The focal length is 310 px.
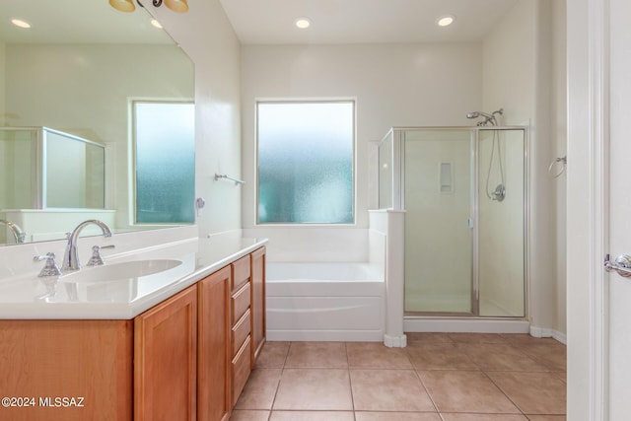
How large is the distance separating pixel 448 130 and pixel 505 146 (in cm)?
53

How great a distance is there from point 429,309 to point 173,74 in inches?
108

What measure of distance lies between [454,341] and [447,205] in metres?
1.18

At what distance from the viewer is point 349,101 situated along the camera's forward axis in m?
3.51

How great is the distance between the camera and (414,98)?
3398 millimetres

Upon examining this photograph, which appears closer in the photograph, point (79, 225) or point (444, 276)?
point (79, 225)

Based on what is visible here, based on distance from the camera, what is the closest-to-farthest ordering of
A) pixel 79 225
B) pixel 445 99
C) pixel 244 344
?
pixel 79 225
pixel 244 344
pixel 445 99

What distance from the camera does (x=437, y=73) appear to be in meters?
3.40

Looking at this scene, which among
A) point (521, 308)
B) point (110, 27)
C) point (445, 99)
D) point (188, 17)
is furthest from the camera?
point (445, 99)

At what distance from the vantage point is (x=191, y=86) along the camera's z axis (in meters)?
2.13

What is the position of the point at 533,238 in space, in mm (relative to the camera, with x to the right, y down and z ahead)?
(1881, 238, 2670)

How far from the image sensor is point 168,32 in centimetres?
183

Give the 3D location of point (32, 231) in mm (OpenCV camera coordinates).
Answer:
(-908, 66, 993)

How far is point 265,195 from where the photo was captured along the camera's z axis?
3.54 m

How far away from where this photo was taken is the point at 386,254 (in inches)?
97.0

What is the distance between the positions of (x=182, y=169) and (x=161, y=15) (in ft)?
2.89

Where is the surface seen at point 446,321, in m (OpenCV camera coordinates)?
(1.15, 0.98, 2.72)

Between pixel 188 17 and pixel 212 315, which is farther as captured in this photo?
pixel 188 17

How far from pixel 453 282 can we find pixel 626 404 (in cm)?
203

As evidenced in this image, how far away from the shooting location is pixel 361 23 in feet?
9.99

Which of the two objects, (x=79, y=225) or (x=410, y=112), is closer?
(x=79, y=225)

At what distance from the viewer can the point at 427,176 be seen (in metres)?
2.89

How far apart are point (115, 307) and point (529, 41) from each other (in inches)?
137
